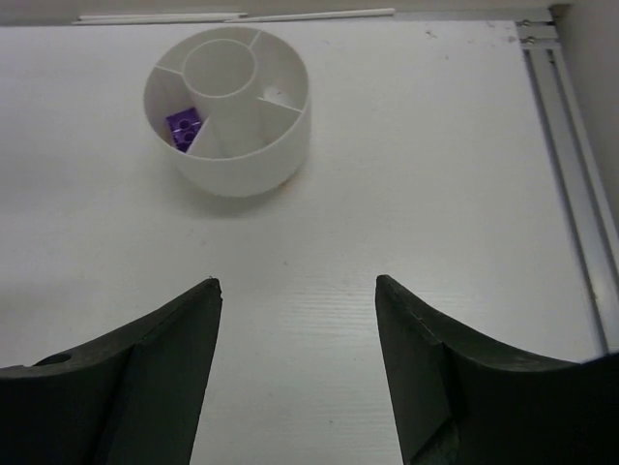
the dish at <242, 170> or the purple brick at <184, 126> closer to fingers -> Pretty sure it's the dish.
